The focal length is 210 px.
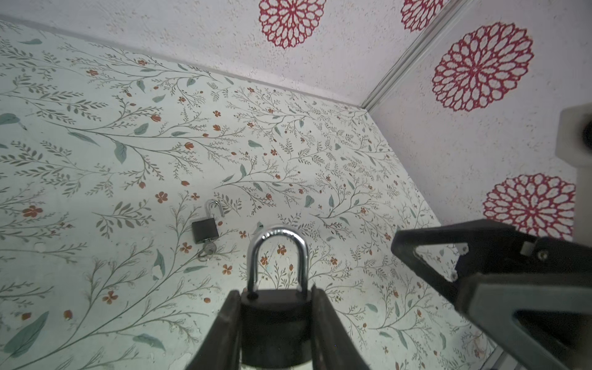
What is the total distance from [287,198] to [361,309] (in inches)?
8.61

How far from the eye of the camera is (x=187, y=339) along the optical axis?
233 millimetres

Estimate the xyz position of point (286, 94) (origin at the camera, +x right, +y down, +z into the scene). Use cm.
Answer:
(2.3, -24.2, 60.5)

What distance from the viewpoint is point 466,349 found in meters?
0.404

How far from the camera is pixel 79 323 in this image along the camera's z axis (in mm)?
204

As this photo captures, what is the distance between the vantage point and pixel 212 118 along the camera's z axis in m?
0.428

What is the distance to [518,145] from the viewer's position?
0.509m

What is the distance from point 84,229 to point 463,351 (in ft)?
2.157

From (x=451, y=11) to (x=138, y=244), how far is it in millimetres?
918

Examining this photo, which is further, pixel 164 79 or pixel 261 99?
pixel 261 99

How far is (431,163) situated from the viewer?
674 mm

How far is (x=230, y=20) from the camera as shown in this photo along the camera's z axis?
0.484 meters

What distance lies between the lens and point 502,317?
81 millimetres

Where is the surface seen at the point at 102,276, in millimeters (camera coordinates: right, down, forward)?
(-195, 97, 230)

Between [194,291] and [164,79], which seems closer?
[194,291]

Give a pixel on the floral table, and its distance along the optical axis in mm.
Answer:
(64,178), 262 mm

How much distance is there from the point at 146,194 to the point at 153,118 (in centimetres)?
14.4

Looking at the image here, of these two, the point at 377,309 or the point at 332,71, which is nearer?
the point at 377,309
